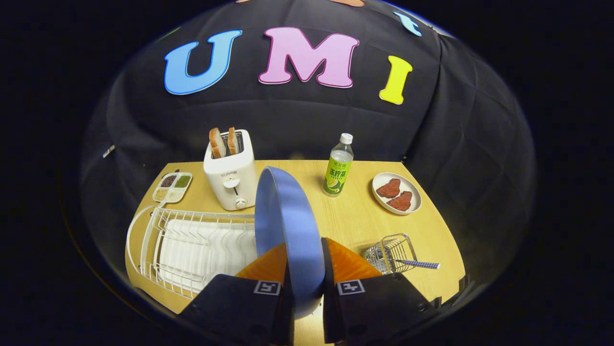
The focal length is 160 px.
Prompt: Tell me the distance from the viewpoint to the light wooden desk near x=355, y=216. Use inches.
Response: 16.4 inches

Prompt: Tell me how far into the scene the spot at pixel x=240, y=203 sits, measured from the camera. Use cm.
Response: 34.6 centimetres

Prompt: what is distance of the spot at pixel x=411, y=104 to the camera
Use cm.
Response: 59.5 centimetres

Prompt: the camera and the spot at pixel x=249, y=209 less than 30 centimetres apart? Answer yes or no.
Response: no

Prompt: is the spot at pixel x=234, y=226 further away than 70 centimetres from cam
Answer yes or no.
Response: no

